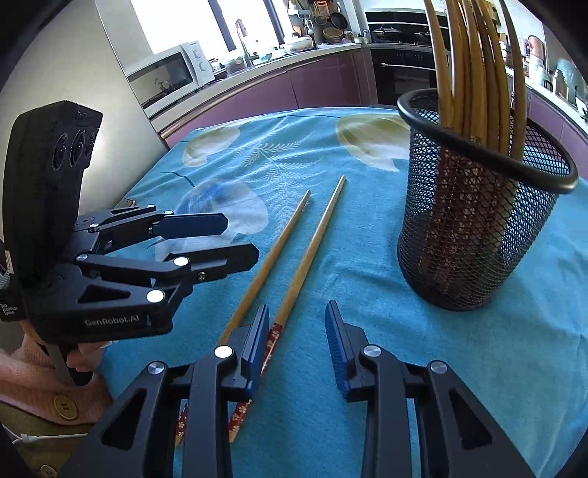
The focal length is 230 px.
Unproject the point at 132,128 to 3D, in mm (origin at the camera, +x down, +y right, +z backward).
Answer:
(-292, -375, -357)

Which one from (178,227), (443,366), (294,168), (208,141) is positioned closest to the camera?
(443,366)

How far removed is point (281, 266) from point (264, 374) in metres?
0.07

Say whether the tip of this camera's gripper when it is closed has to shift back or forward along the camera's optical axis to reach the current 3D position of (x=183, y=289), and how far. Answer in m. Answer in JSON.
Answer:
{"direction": "back", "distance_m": 0.035}

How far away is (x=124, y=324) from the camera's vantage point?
2.61 inches

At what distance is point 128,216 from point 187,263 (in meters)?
0.09

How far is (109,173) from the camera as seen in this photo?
13.50 inches

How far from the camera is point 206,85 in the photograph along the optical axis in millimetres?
716

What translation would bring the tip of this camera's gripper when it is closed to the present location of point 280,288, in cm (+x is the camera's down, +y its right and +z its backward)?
(-1.5, -1.1, -1.6)

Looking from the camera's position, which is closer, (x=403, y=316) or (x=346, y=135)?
(x=403, y=316)

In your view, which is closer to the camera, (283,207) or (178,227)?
(178,227)

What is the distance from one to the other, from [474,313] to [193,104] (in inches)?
31.70

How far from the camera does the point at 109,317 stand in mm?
62

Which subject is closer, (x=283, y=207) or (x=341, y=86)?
(x=283, y=207)

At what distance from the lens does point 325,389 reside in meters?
0.10

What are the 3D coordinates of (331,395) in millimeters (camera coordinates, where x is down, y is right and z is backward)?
(72, 18, -98)

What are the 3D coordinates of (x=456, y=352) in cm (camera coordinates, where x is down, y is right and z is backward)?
(5.3, 8.7, -9.0)

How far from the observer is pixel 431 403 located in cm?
5.2

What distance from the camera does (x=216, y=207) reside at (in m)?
0.22

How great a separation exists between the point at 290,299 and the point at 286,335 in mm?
23

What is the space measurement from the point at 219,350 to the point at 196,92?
101.0 centimetres

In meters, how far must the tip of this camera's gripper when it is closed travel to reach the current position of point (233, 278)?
0.06

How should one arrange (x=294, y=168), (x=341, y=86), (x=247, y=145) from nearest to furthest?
(x=294, y=168) < (x=247, y=145) < (x=341, y=86)

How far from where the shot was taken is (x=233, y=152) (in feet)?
0.95

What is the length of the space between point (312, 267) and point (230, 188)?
0.14 metres

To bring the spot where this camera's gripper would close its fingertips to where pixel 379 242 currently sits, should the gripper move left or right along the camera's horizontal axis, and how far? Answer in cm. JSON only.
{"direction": "right", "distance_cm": 5.5}

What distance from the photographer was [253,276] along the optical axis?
156mm
